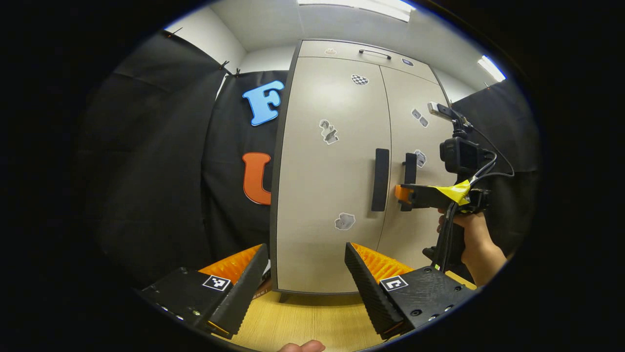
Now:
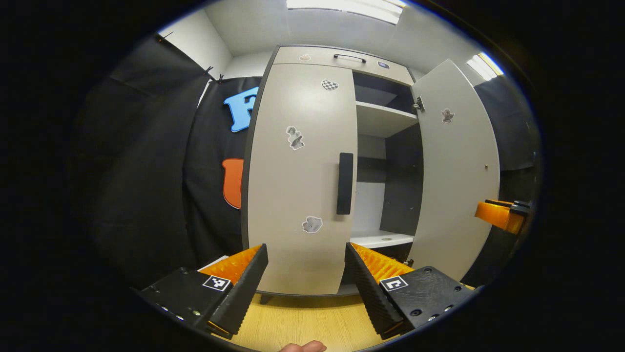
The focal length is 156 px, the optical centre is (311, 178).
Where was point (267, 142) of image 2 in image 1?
[299, 135]
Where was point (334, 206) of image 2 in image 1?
[368, 202]
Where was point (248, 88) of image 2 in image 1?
[267, 82]
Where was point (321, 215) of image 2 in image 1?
[355, 212]
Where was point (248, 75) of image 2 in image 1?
[266, 69]
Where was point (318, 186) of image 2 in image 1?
[352, 182]
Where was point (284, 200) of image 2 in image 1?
[317, 196]
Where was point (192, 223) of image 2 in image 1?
[209, 218]
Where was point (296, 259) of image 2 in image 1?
[324, 257]
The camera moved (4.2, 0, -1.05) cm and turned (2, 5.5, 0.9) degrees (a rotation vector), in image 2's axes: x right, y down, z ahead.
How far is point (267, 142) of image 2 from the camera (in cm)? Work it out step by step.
Same point in image 1: (299, 135)
Lens distortion: too large to triangulate
Depth ≈ 33.8 cm
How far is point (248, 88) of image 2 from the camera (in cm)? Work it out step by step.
Same point in image 1: (267, 82)
Lens distortion: too large to triangulate
Depth ≈ 77.3 cm
